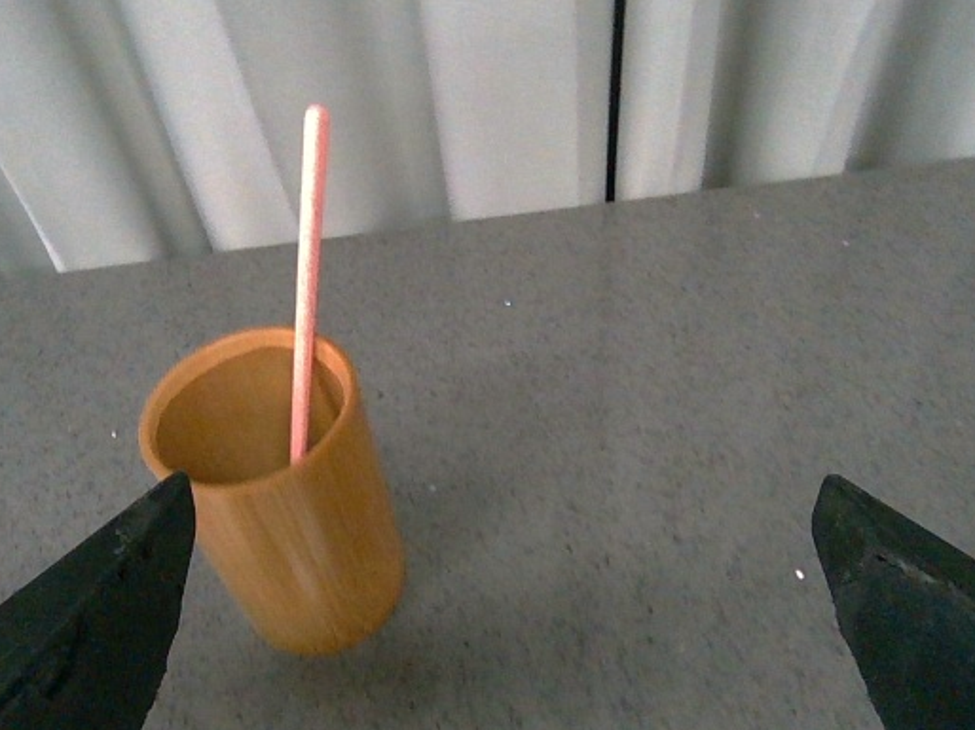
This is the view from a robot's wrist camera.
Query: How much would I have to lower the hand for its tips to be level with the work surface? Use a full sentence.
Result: The tool tip's height over the work surface is 24.0 cm.
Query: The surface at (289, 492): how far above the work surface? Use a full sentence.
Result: Measured up from the work surface, the surface at (289, 492) is at 12.2 cm.
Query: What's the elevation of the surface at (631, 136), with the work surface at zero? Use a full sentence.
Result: Relative to the work surface, the height of the surface at (631, 136) is 4.7 cm.
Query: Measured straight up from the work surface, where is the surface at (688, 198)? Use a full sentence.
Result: Relative to the work surface, the height of the surface at (688, 198) is 0.0 cm.
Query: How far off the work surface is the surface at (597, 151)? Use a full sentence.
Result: The surface at (597, 151) is 3.7 cm above the work surface.
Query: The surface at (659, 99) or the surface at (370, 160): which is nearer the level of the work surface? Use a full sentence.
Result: The one that's lower is the surface at (370, 160).
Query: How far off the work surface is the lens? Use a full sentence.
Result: The camera is 32.4 cm above the work surface.
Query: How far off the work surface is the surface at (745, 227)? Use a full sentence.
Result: Measured up from the work surface, the surface at (745, 227) is at 0.0 cm.
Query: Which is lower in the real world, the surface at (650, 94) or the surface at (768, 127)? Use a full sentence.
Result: The one that's lower is the surface at (768, 127).
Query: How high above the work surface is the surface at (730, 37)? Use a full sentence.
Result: Relative to the work surface, the height of the surface at (730, 37) is 10.4 cm.
